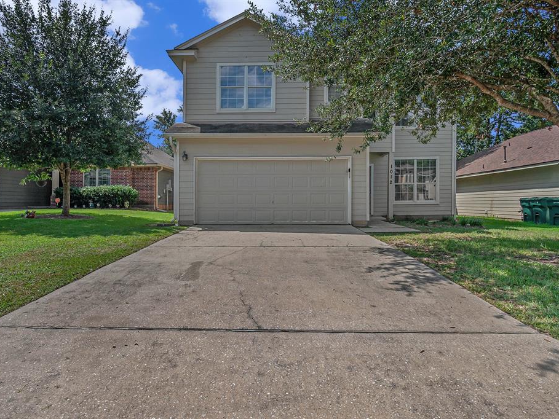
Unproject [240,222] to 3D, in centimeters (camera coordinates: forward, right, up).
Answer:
(1099, -133, -42)

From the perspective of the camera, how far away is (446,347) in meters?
2.70

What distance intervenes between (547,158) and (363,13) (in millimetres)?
12437

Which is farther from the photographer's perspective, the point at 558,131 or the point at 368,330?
the point at 558,131

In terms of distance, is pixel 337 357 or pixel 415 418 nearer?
pixel 415 418

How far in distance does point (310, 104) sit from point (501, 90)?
6.20 meters

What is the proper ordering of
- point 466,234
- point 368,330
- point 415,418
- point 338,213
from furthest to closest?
point 338,213 → point 466,234 → point 368,330 → point 415,418

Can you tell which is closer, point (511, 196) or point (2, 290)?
point (2, 290)

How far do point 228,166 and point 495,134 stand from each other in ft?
90.8

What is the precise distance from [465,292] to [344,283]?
1480 millimetres

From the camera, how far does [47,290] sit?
398 centimetres

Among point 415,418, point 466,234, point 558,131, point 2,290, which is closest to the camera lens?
point 415,418

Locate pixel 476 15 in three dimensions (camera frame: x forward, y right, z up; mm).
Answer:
(4741, 2845, 2807)

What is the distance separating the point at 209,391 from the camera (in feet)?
6.95

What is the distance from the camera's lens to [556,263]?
5450 millimetres

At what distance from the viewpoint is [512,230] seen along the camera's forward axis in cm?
1012

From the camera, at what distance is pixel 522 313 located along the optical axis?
3.37m

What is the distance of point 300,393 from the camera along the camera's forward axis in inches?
82.4

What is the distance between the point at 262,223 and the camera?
35.9 ft

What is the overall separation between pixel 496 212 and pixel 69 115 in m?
19.9

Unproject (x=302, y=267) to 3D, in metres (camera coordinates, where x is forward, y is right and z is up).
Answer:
(5.32, 0.38, -0.94)

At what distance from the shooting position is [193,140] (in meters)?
10.8

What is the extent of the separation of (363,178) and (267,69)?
4568mm
